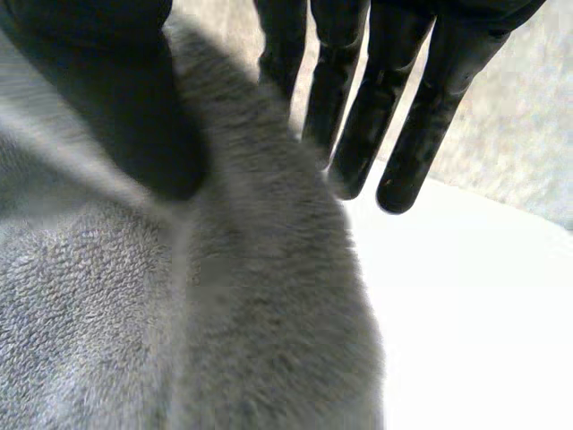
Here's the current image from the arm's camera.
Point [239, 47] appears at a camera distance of 62.3 centimeters.
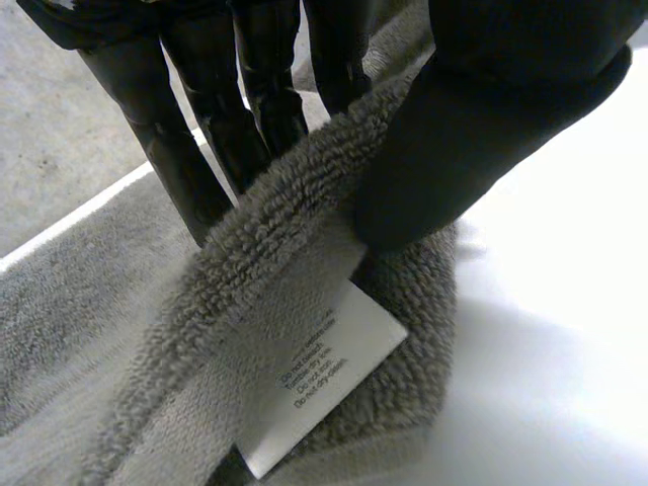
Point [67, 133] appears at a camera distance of 60.1 centimeters.
